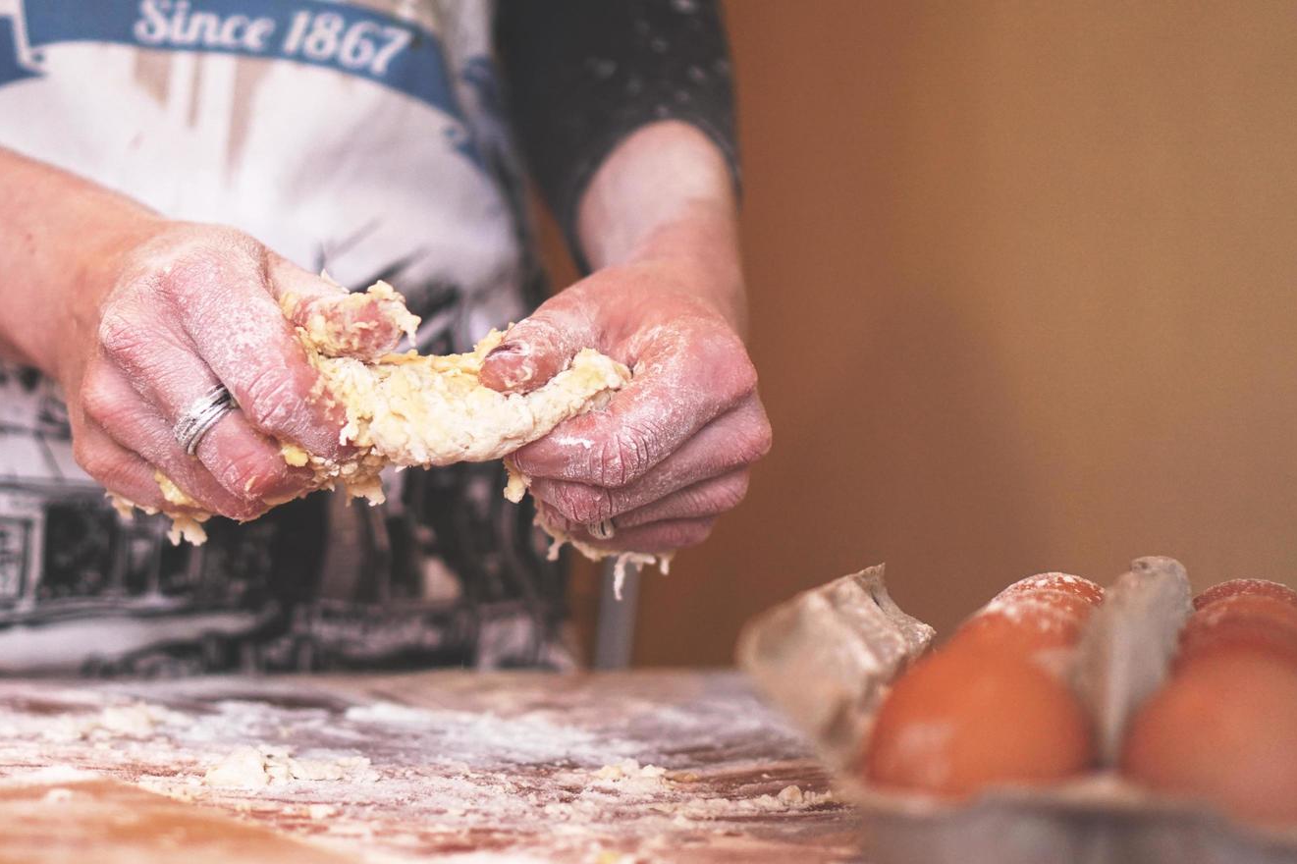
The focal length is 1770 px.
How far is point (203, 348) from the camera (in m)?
0.499
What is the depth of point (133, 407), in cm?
52.3
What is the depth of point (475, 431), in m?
0.512
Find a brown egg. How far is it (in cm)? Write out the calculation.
Position in the image: (977, 725)
Edge pixels: (869, 737), (1087, 718)
Span in the image = sqrt((1087 - 869)^2 + (737 - 718)^2) = 219 px
Real span ≈ 4.4 cm
Depth = focal length * real span / span in the image = 1770 * 4.4 / 219 = 35.6 cm
